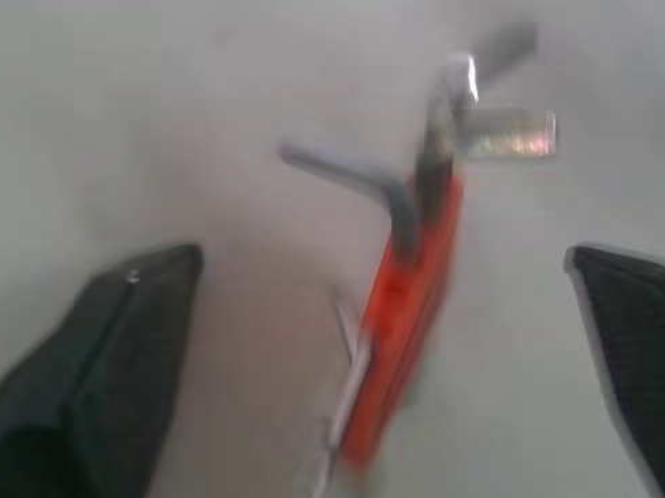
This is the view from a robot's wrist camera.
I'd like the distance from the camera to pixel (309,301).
11.3cm.
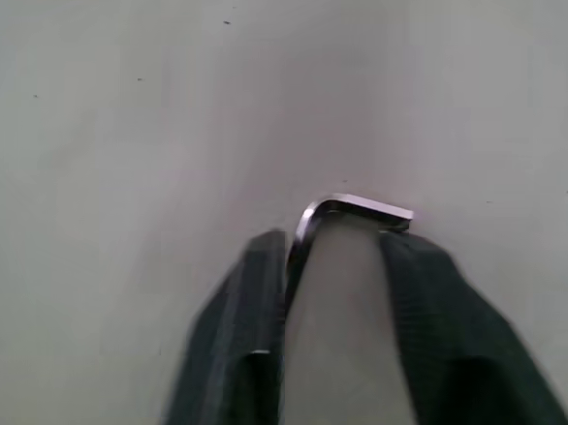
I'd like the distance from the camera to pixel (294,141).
11.3cm.
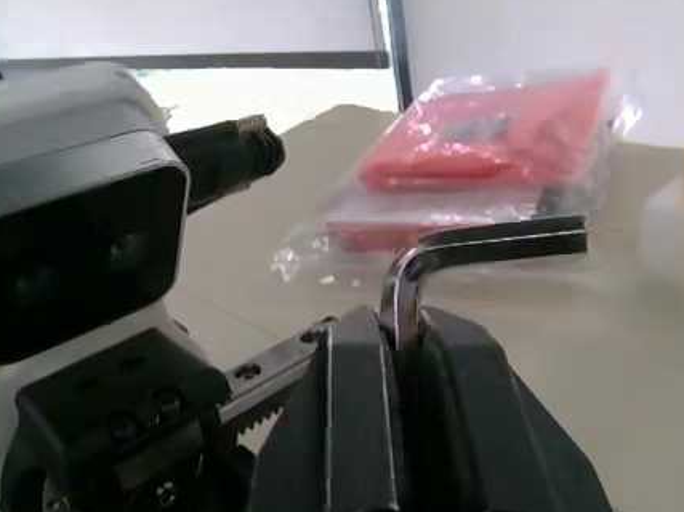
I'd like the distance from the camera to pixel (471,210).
46.2cm.
